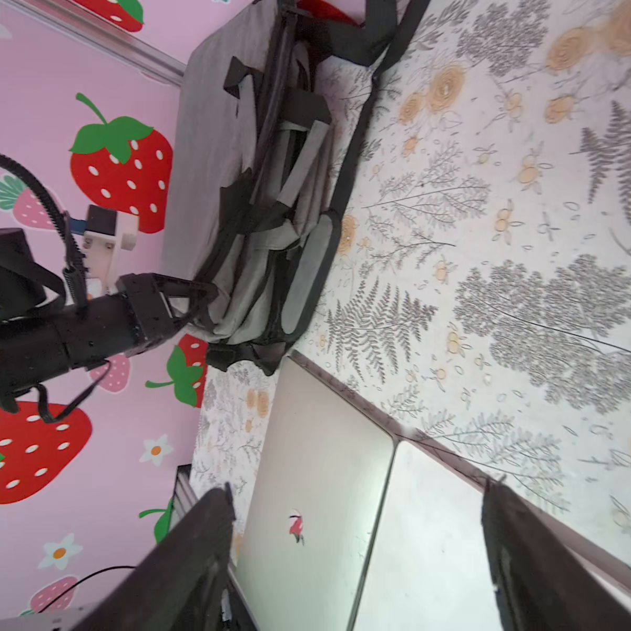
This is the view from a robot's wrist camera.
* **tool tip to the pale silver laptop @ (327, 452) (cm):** 30
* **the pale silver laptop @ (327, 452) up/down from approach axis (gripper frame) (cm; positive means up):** -21
